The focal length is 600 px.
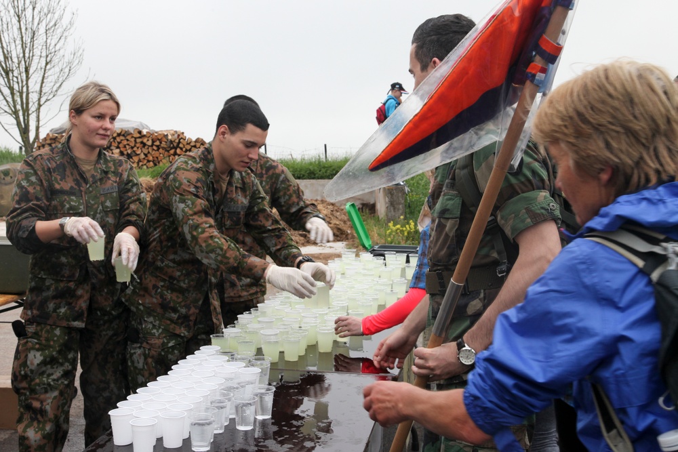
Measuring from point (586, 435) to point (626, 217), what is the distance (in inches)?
20.7

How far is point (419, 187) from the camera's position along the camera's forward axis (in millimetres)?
14078

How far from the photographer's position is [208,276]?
3773 mm

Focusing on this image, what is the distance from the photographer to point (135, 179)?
4234 mm

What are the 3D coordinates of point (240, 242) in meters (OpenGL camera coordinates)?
(-0.74, -0.13, -4.53)

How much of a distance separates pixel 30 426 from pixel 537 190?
3.14 m

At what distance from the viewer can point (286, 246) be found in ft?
13.0

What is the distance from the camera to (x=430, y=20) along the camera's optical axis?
2641 mm

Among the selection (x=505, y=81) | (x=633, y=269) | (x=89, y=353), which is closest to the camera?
(x=633, y=269)

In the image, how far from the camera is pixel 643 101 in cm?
133

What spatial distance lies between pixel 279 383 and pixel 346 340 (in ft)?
2.96

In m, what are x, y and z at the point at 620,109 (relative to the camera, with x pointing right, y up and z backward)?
(0.63, 0.26, -1.34)

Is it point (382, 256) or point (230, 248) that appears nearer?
point (230, 248)

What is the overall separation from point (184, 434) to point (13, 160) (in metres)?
21.1

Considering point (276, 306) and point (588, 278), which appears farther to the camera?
point (276, 306)

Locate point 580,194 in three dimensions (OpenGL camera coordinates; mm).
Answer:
(583, 77, -1455)

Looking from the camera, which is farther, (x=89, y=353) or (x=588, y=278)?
(x=89, y=353)

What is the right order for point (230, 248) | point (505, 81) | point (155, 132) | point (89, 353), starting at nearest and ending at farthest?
point (505, 81) < point (230, 248) < point (89, 353) < point (155, 132)

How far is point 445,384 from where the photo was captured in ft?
7.44

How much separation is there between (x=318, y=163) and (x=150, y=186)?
24.2ft

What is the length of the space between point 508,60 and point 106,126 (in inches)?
111

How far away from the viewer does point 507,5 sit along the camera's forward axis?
1.93 m

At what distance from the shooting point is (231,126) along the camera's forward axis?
3627 mm
